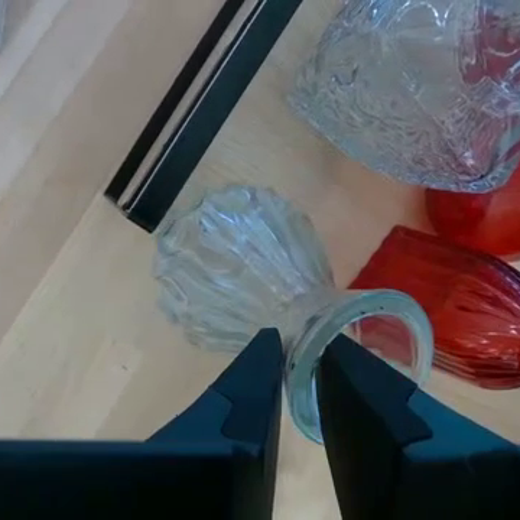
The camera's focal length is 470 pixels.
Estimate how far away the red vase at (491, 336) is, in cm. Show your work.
Actual size ~ 4.7 cm
Edge pixels: (473, 381), (518, 273)
Apparent size = sqrt((518 - 473)**2 + (381 - 273)**2) = 117 px
Distance from the camera = focal length * actual size / apparent size = 470 * 4.7 / 117 = 18.9 cm
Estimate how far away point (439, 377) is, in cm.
26.9
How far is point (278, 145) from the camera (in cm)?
21.3
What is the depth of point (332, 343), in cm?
9.5
